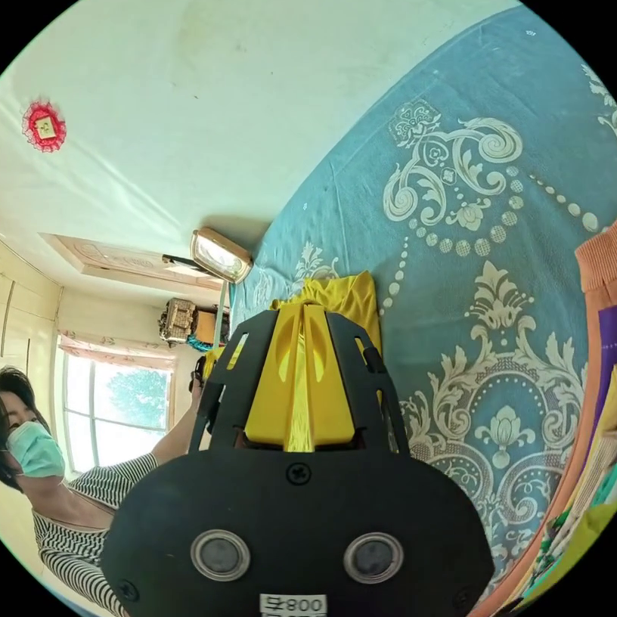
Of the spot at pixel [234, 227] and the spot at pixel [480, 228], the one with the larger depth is the spot at pixel [234, 227].
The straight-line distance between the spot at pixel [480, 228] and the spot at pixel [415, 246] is 10.1 cm.
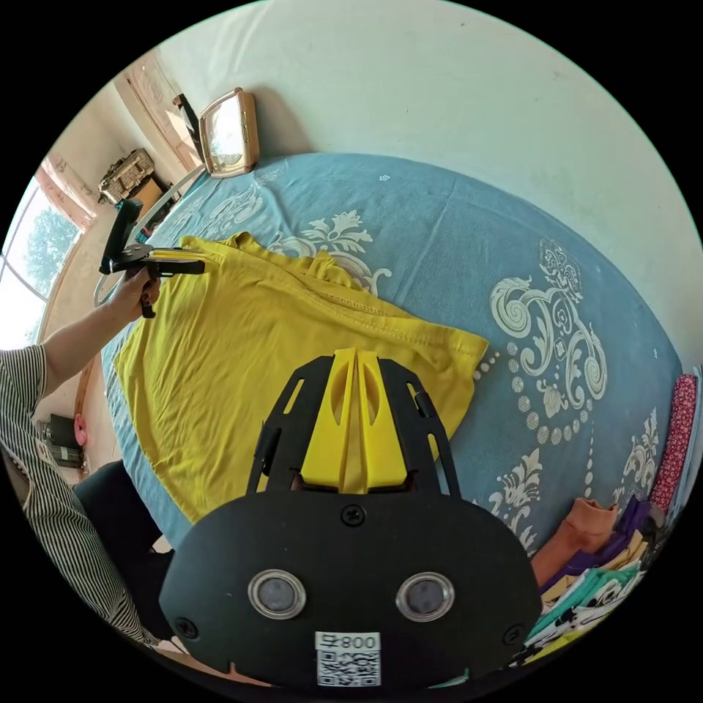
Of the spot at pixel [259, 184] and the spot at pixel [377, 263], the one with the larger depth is the spot at pixel [259, 184].
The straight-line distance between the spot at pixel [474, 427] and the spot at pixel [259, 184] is 78.2 cm.
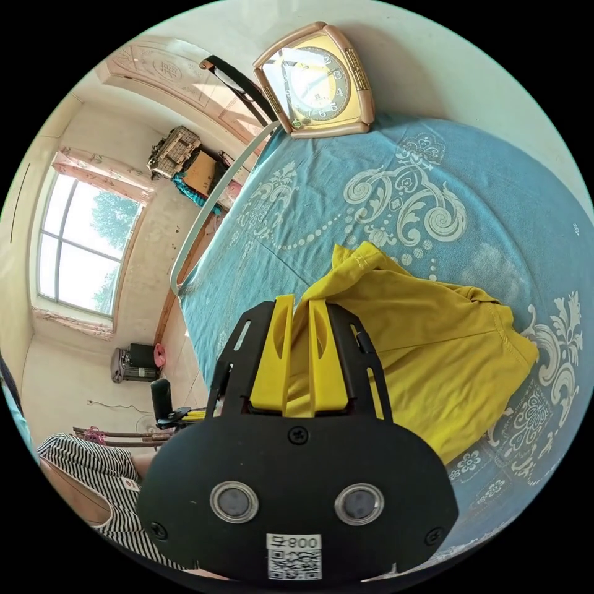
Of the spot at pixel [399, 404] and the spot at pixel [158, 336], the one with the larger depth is the spot at pixel [158, 336].
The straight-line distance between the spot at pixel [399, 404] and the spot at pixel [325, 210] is 39.0 cm.
